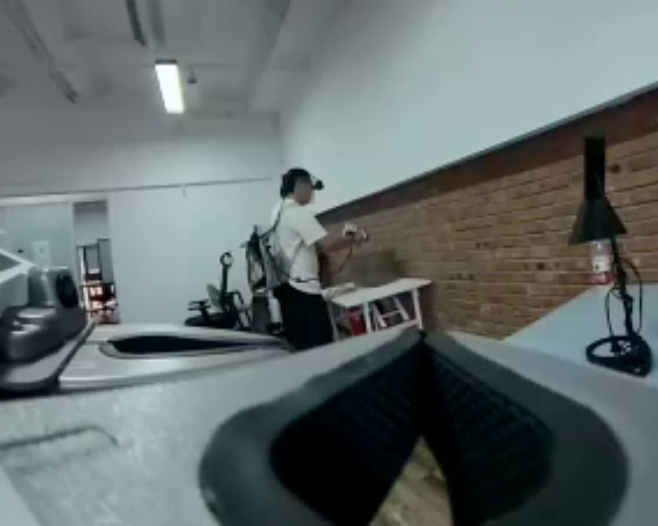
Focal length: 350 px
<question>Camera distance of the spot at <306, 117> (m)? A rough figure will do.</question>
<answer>3.60m</answer>
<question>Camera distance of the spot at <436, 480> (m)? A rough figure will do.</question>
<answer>1.50m</answer>
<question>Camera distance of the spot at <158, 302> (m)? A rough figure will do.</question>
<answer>4.56m</answer>
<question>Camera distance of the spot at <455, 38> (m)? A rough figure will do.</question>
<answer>1.34m</answer>
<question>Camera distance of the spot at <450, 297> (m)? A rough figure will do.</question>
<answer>2.10m</answer>
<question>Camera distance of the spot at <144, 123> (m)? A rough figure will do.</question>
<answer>4.36m</answer>
